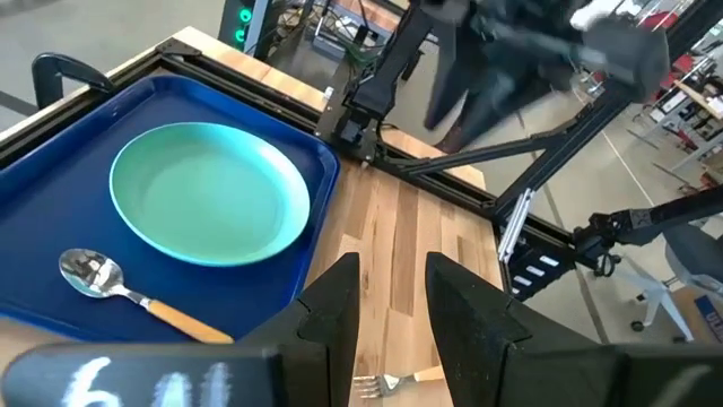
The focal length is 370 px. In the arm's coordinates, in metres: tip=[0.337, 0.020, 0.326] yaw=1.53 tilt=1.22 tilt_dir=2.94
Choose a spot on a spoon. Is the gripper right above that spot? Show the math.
Spoon: at (92, 271)
Spot straight below the gripper: below the image
Gap right in the image: about -0.181 m
Gap up in the image: about 0.164 m
Image right, in the arm's axes = (cos(yaw), sin(yaw)) = (cos(1.53), sin(1.53)) = (0.041, 0.999)
Image up, in the arm's axes = (-sin(yaw), cos(yaw)) = (-0.999, 0.041)
Move = gap right * image right + gap up * image up = -0.181 * (0.041, 0.999) + 0.164 * (-0.999, 0.041) = (-0.171, -0.174) m
Target = tip + move = (0.337, 0.020) + (-0.171, -0.174) = (0.166, -0.154) m
Distance to move = sqrt((-0.171)^2 + (-0.174)^2) = 0.244 m
Lined up (within 0.02 m)? 0.244 >= 0.02, so no
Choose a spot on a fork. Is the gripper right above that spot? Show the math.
Fork: at (377, 386)
Spot straight below the gripper: below the image
Gap right in the image: about 0.156 m
Gap up in the image: about 0.115 m
Image right, in the arm's axes = (cos(yaw), sin(yaw)) = (cos(1.53), sin(1.53)) = (0.041, 0.999)
Image up, in the arm's axes = (-sin(yaw), cos(yaw)) = (-0.999, 0.041)
Move = gap right * image right + gap up * image up = 0.156 * (0.041, 0.999) + 0.115 * (-0.999, 0.041) = (-0.108, 0.161) m
Target = tip + move = (0.337, 0.020) + (-0.108, 0.161) = (0.229, 0.181) m
Distance to move = sqrt((-0.108)^2 + 0.161^2) = 0.194 m
Lined up (within 0.02 m)? 0.194 >= 0.02, so no
